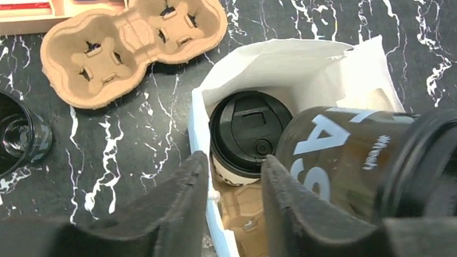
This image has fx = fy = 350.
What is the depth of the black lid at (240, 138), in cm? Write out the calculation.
Actual size ≈ 8.1 cm
Opposite edges: (226, 168), (263, 93)
Size in pixels = √((263 - 226)² + (168 - 93)²) = 84 px
Distance = focal length · actual size / size in pixels = 350 · 8.1 / 84 = 33.8 cm
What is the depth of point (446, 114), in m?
0.153
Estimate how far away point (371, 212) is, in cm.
14.6
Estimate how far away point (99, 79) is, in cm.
42.9
